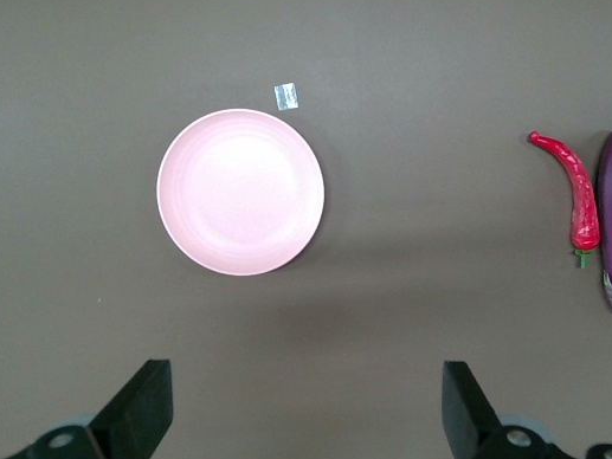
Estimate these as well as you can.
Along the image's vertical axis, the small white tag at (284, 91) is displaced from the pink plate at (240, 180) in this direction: up.
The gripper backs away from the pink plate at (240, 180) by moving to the right.
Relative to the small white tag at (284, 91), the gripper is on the right.
